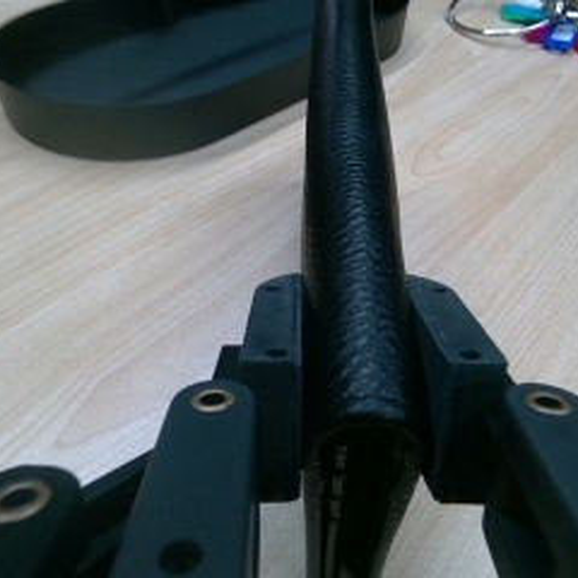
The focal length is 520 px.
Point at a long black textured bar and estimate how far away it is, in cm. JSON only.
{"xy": [364, 405], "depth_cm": 7.6}
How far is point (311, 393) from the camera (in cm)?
8.3
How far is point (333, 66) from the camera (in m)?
0.162
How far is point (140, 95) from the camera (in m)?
0.315
